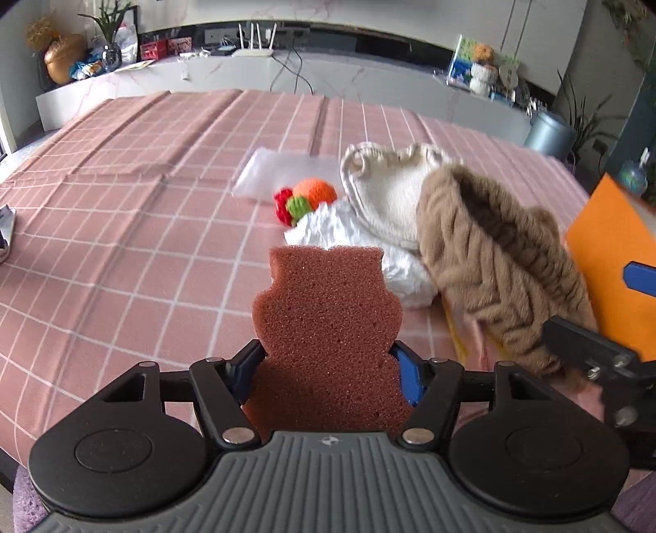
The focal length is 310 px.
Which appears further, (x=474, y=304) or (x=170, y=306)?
(x=170, y=306)

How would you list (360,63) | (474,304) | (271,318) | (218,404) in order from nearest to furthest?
(218,404)
(271,318)
(474,304)
(360,63)

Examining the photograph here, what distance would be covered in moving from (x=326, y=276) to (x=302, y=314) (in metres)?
0.022

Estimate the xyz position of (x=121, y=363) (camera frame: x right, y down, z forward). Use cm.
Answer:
(-14.4, 6.2, 17.0)

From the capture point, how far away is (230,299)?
217 millimetres

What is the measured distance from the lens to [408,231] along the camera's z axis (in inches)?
9.49

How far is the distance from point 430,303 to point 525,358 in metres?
0.082

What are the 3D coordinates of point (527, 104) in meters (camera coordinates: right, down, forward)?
(1.141, -0.983, 1.296)

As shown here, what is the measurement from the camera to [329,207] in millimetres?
247

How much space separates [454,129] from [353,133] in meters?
0.242

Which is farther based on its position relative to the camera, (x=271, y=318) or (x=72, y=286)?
(x=72, y=286)

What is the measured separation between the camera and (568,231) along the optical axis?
1.073ft

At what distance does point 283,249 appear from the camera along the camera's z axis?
0.149 metres

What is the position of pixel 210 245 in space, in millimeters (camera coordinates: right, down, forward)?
(-102, -25, 248)

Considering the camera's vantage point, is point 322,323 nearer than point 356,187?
Yes

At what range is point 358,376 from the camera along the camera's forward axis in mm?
123

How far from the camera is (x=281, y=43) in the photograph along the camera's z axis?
48.91 inches

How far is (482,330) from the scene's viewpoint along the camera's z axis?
17.7 cm

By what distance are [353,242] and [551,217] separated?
0.205 metres

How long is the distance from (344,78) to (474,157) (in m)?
1.089

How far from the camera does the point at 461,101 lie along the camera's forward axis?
1254 mm

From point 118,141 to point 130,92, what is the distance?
4.629 feet

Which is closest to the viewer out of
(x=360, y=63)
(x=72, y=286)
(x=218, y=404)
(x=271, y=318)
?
(x=218, y=404)
